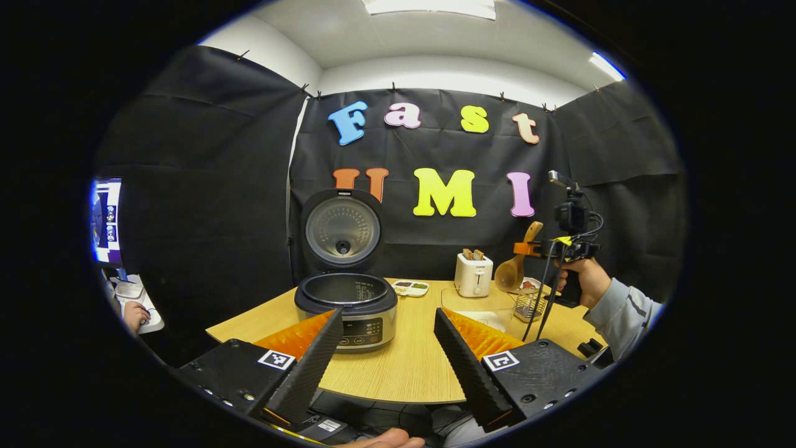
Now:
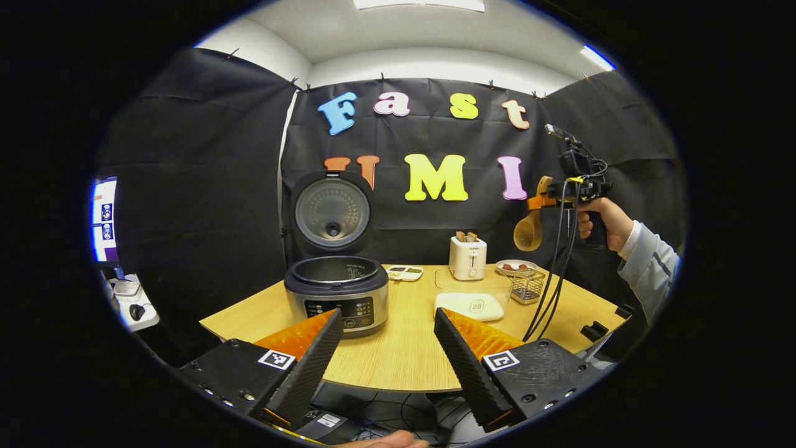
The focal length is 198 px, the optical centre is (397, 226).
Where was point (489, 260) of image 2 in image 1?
[494, 278]
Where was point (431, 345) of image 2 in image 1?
[435, 360]
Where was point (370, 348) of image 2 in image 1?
[377, 362]
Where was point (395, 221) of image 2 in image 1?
[403, 235]
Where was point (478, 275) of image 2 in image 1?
[483, 293]
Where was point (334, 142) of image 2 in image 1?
[343, 152]
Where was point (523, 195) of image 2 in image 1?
[531, 212]
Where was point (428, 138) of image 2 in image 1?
[438, 151]
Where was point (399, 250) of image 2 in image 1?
[406, 265]
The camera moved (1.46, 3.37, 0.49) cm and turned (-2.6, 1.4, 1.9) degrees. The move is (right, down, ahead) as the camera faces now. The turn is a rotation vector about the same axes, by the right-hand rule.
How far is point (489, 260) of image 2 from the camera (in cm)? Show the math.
Match in image 1: (494, 278)
Lens distortion: too large to triangulate
Estimated depth ≈ 98.2 cm
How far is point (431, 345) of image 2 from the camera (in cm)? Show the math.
Match in image 1: (435, 360)
Lens distortion: too large to triangulate
Estimated depth ≈ 32.0 cm
